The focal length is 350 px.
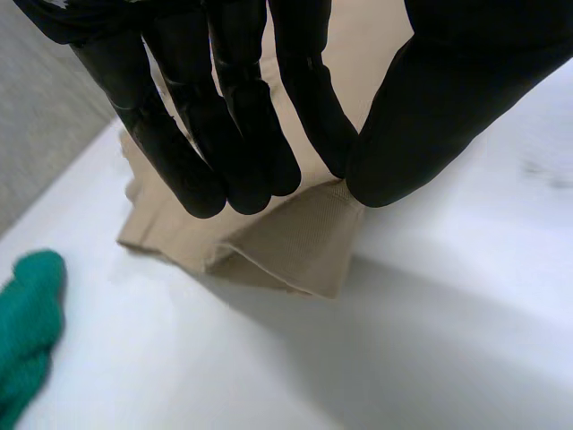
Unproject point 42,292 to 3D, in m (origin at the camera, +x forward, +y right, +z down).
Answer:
(0.310, -0.218, 0.066)

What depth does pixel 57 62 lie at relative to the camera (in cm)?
57.0

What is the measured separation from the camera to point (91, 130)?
62.9cm

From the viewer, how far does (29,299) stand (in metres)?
0.300

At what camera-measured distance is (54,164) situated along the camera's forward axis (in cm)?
59.7

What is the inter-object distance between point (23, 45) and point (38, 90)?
0.064 meters

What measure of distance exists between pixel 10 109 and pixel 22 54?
0.287 ft

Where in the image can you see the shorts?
[304, 242]

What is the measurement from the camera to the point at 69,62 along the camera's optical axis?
0.582 m

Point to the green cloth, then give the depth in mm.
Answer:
[27, 323], 292 mm

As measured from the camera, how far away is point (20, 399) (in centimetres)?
27.2

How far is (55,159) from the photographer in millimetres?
598

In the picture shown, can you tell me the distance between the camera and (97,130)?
635mm

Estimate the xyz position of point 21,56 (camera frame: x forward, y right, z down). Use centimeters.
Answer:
(53.7, -40.9, -24.8)
